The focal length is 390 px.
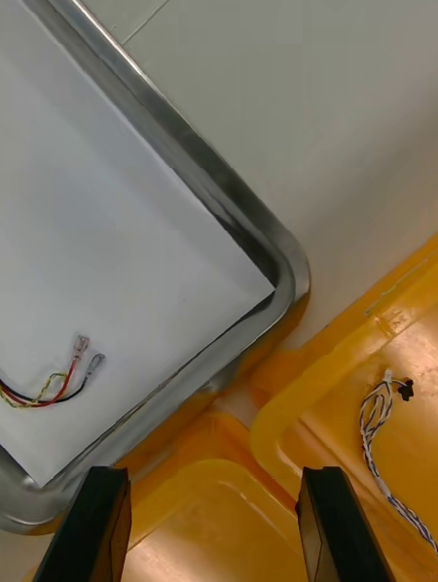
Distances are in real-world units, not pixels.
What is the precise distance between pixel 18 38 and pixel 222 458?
0.847 ft

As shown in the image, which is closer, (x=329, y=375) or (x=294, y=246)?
(x=329, y=375)

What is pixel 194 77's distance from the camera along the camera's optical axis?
0.730 ft

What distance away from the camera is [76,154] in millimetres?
227

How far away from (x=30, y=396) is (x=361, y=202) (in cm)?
24.8

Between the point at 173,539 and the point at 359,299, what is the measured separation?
0.710 ft

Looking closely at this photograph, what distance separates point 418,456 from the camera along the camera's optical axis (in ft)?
0.880

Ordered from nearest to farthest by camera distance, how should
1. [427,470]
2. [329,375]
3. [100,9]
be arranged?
[329,375], [100,9], [427,470]

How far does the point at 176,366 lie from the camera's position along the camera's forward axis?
0.252m

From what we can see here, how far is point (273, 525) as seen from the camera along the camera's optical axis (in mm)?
202

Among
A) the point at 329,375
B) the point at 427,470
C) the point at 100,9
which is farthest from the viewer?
the point at 427,470

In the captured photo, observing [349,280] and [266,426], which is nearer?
[266,426]

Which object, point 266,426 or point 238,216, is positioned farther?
point 238,216

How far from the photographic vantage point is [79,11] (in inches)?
8.46

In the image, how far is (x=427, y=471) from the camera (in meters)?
0.271

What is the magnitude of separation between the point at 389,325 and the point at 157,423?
14.8cm

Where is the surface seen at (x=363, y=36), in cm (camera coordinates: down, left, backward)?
(-14.8, -8.4, -22.0)

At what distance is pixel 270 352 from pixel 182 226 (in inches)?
3.86

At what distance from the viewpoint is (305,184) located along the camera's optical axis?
0.234m

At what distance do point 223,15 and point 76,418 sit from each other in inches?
10.47

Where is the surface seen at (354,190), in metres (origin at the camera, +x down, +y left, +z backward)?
(-0.062, -0.083, -0.236)

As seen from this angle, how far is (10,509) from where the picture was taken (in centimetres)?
24.9

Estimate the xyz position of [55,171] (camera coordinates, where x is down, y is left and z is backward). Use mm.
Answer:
(-72, 98, -228)
